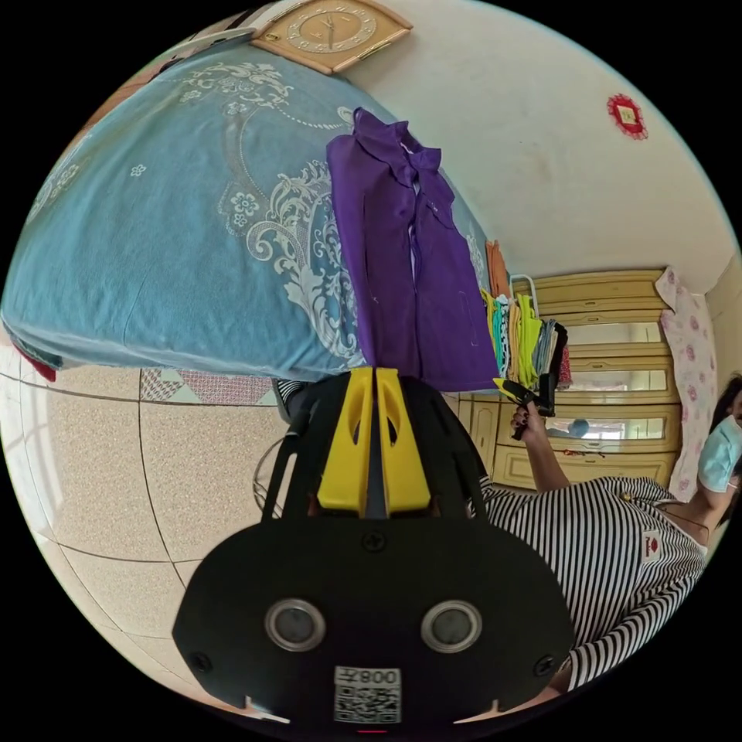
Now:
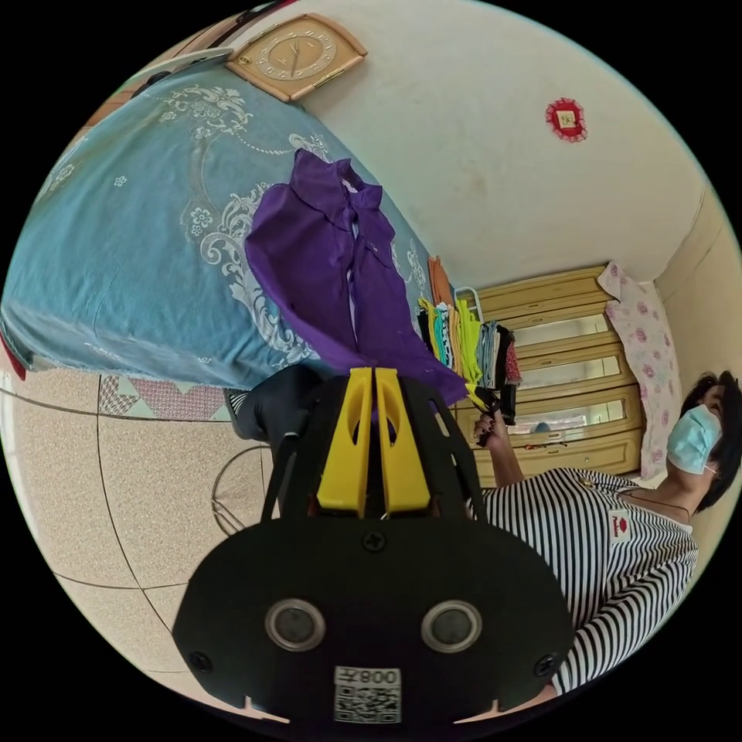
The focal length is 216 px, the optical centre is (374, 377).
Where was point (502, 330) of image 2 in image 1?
[559, 328]
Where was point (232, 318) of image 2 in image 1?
[289, 324]
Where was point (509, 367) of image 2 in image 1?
[562, 368]
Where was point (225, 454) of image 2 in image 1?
[270, 437]
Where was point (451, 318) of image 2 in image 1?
[512, 314]
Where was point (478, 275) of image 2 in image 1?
[537, 263]
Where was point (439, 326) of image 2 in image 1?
[498, 321]
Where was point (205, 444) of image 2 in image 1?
[250, 428]
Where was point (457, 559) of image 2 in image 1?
on the gripper
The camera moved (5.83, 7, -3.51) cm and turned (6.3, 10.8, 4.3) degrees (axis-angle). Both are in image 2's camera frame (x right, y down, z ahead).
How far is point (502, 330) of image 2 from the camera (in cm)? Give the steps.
In image 1: (559, 328)
Lens distortion: too large to triangulate
Estimated depth ≈ 134.2 cm
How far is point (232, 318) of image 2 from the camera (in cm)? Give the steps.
In image 1: (289, 324)
Lens distortion: too large to triangulate
Estimated depth ≈ 33.3 cm
